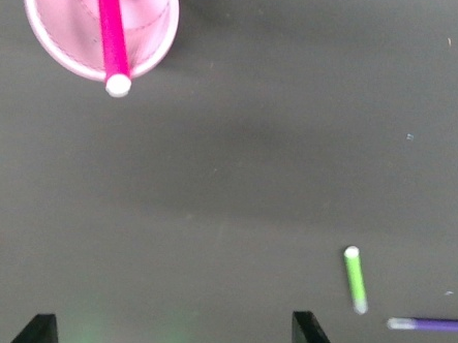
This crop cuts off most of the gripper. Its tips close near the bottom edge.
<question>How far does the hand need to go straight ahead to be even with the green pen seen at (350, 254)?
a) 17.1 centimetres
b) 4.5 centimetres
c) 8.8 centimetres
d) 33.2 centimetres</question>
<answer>d</answer>
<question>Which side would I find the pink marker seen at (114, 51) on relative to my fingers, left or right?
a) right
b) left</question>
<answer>b</answer>
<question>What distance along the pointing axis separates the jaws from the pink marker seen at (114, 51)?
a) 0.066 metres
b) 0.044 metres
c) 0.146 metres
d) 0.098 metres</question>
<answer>d</answer>
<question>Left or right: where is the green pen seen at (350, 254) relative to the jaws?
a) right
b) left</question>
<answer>a</answer>
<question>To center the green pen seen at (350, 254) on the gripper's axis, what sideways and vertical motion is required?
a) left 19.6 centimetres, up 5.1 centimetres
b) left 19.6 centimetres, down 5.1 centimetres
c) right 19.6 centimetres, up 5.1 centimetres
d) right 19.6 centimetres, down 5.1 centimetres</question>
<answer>d</answer>
